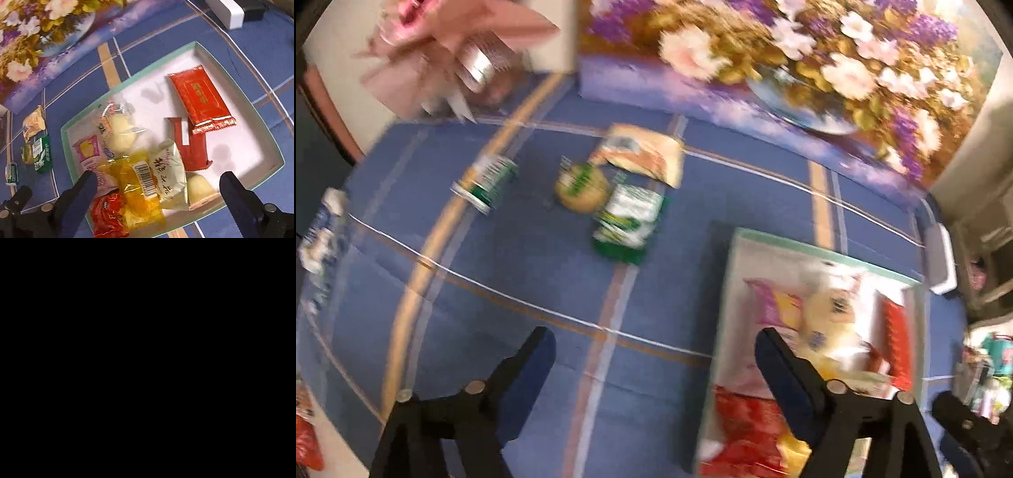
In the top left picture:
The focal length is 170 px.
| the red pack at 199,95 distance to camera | 8.9 inches |
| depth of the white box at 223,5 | 9.4 inches |
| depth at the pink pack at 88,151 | 9.7 inches |
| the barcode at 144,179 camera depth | 8.0 inches |
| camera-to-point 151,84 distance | 11.3 inches |
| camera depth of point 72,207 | 2.8 inches |
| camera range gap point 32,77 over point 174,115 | 4.5 inches |
